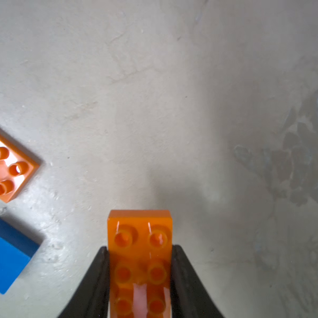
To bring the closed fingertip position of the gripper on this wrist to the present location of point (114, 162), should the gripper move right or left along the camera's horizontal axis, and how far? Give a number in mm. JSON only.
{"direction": "left", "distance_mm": 27}

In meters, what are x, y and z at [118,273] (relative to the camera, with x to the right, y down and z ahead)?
(-0.022, 0.056, 0.092)

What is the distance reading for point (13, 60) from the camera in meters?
0.118

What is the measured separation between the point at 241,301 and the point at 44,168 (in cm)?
21.6

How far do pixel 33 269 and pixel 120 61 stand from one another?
0.170m

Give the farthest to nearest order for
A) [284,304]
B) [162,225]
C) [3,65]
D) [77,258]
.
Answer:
[284,304], [77,258], [3,65], [162,225]

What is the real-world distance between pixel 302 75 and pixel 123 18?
16.6cm

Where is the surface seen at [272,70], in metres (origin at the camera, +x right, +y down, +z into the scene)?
(0.100, -0.074, 0.171)

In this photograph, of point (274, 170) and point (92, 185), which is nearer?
point (92, 185)

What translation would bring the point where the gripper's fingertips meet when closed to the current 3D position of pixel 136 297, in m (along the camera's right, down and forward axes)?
(-0.002, 0.018, -0.001)

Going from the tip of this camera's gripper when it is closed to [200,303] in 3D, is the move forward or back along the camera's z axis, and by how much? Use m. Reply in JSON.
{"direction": "back", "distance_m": 0.031}

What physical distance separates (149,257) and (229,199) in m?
0.104

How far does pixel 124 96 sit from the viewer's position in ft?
0.461

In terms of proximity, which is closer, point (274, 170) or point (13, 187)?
point (13, 187)

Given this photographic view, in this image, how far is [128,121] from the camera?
0.469 feet

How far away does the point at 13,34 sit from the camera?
117mm

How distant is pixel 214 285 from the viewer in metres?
0.176

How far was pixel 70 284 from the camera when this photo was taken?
14.3cm

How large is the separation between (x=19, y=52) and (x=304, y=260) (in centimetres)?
30.9

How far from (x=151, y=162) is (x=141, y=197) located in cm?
2.9

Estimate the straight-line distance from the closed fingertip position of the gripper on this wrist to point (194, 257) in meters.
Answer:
0.091

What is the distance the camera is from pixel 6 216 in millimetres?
126

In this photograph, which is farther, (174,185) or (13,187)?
(174,185)

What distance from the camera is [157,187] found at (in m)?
0.154

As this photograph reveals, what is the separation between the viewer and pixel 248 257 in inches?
7.19

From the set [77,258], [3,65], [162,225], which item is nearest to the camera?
[162,225]

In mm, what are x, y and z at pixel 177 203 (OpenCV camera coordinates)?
(14, 36, 160)
